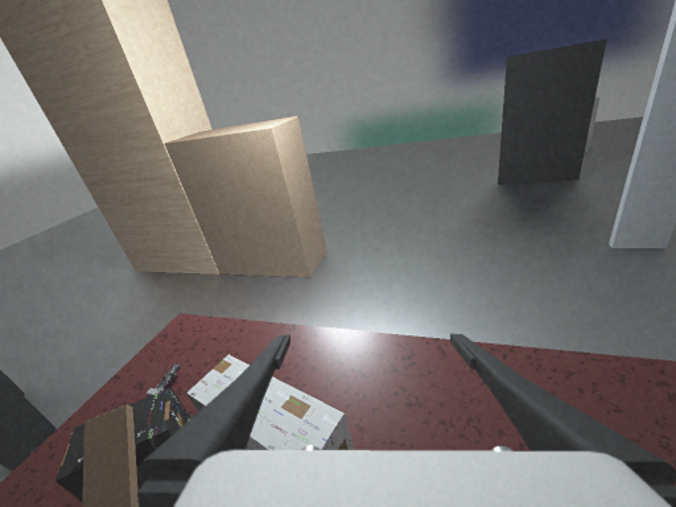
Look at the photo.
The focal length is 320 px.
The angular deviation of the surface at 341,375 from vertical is 90°.
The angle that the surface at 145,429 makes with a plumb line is 90°.
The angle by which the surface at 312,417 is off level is 0°.
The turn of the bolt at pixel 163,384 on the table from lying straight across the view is 77°.
